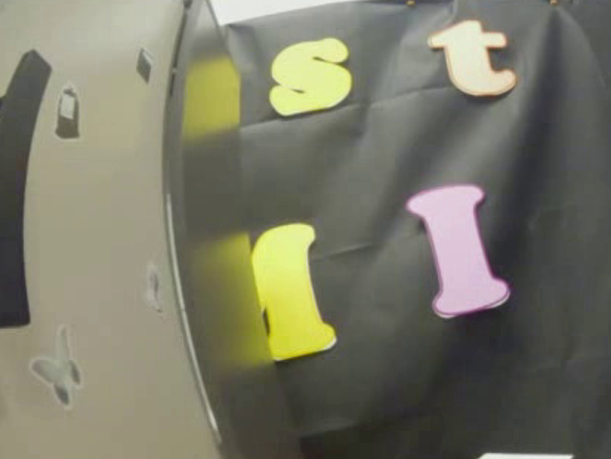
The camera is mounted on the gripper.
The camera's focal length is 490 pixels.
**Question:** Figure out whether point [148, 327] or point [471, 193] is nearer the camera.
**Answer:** point [148, 327]

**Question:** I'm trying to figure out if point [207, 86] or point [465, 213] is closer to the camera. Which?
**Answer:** point [207, 86]

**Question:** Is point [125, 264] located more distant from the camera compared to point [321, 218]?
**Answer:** no

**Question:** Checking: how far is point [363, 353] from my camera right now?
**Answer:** approximately 86 cm

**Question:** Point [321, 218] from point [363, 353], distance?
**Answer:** approximately 32 cm

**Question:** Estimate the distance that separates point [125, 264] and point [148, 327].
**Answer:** approximately 6 cm

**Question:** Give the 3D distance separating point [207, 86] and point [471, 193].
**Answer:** approximately 57 cm

